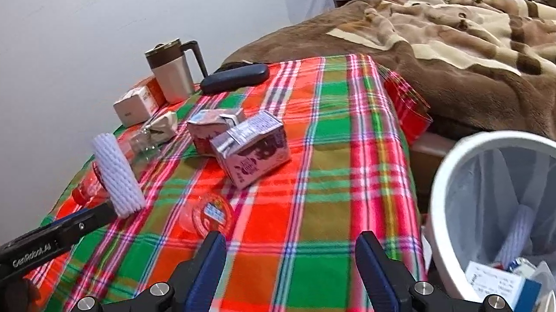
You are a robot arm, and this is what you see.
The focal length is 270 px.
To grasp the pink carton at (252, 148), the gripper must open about 0.072m.
